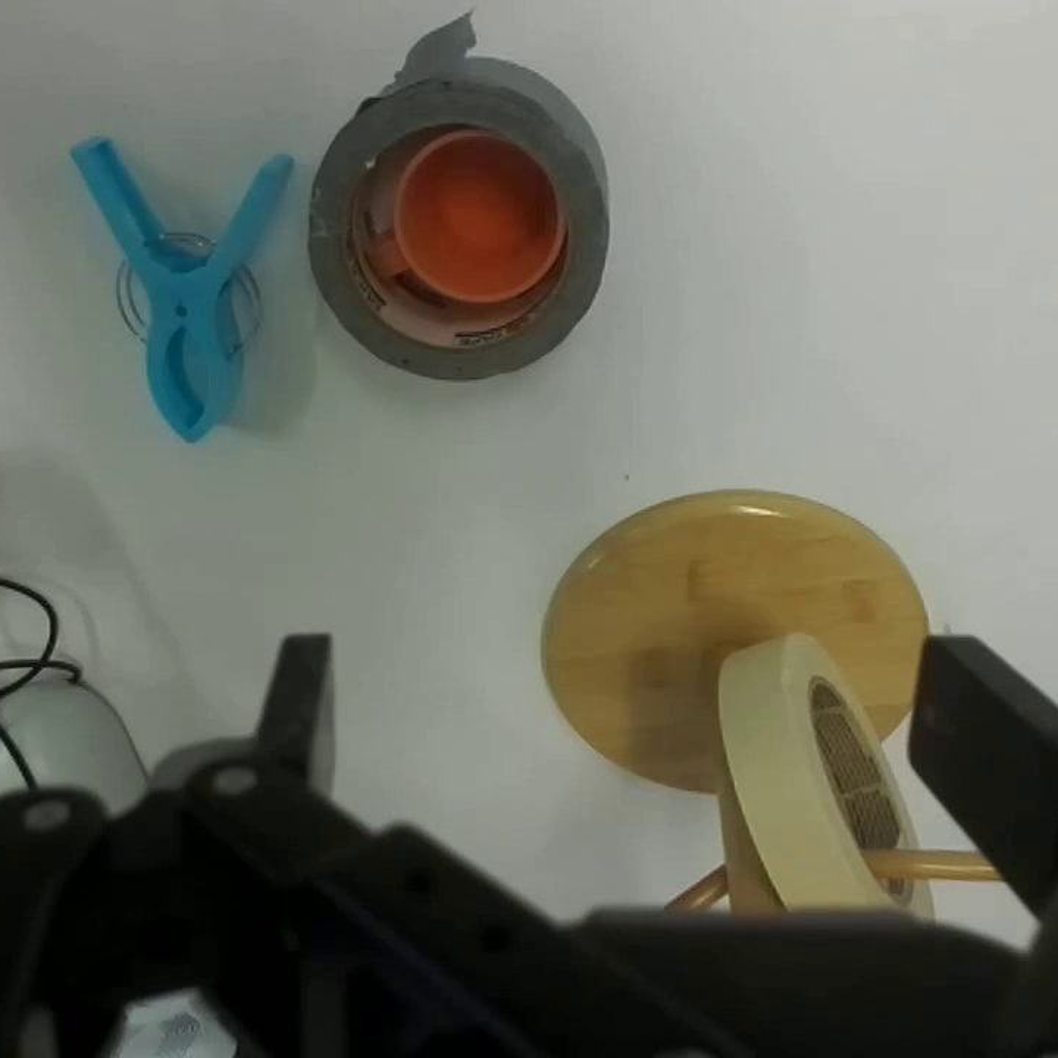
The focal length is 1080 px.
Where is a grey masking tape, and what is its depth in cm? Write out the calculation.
Location: (441, 340)
Opposite edges: (360, 342), (568, 99)
Span in pixels = √((568 − 360)² + (342 − 99)²) = 320 px
Physical span ≈ 10.8 cm
Distance = focal length × physical span ÷ span in pixels = 1080 × 10.8 ÷ 320 = 36.5 cm
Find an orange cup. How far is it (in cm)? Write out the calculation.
Location: (481, 225)
Opposite edges: (398, 183), (559, 255)
Span in pixels = √((559 − 398)² + (255 − 183)²) = 176 px
Physical span ≈ 6.1 cm
Distance = focal length × physical span ÷ span in pixels = 1080 × 6.1 ÷ 176 = 37.4 cm
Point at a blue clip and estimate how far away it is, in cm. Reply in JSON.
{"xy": [193, 343], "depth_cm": 44.4}
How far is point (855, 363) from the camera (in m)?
0.41
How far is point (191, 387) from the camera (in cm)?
45.7
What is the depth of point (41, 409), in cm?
48.1
